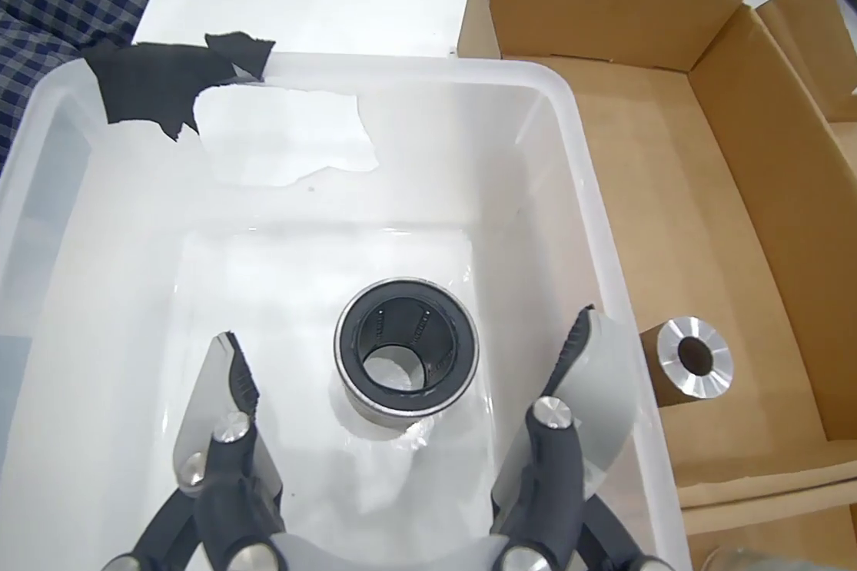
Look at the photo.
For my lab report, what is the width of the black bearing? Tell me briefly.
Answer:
Best guess: 4.9 cm.
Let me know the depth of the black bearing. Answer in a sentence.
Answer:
It's roughly 15.2 cm from the lens.
